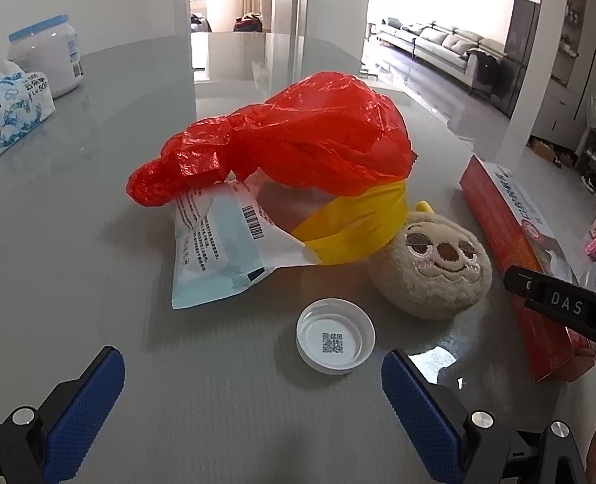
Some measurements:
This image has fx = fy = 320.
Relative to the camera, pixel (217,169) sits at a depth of 18.1 cm.
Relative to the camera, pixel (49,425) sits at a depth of 5.2 cm.
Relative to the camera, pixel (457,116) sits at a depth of 283.2 cm.
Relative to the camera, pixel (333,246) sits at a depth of 16.1 cm.
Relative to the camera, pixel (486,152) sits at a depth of 231.1 cm.
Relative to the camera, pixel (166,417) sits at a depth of 12.5 cm.
